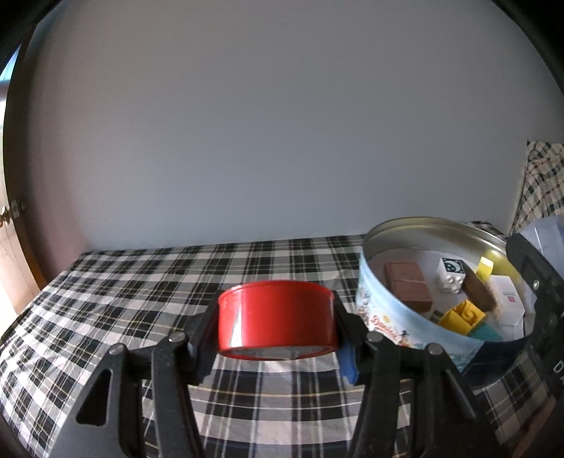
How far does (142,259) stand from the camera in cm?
37.9

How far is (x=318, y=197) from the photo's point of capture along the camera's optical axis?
14.89 inches

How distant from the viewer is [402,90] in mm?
278

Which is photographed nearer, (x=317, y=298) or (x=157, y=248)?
(x=317, y=298)

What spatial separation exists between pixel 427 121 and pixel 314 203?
296 mm

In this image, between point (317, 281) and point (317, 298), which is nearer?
point (317, 298)

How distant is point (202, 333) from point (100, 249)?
556 millimetres

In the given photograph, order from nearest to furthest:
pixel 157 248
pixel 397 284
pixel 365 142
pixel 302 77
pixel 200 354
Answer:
pixel 200 354 < pixel 397 284 < pixel 302 77 < pixel 365 142 < pixel 157 248

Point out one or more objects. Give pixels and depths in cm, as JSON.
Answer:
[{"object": "brown block", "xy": [406, 286], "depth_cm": 18.3}, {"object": "plain grey wall", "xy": [282, 123], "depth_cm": 32.4}, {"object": "white brick", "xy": [451, 277], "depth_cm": 19.7}, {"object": "round red tin", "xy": [276, 319], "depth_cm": 7.2}, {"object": "black-and-white checked cloth", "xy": [140, 292], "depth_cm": 27.9}, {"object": "round cookie tin", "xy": [394, 317], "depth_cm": 14.2}]

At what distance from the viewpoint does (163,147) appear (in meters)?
0.34

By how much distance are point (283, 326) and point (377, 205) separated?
1.242 ft

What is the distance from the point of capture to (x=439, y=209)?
38.1 cm

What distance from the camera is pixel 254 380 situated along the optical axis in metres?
0.16

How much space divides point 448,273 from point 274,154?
0.32 meters

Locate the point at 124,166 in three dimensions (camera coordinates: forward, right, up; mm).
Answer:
(350, -318, 156)

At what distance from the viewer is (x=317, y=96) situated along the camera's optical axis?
300 mm

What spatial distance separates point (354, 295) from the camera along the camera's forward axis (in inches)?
9.89

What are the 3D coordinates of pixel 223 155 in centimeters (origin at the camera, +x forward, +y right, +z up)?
(34.8, -9.2, 15.0)
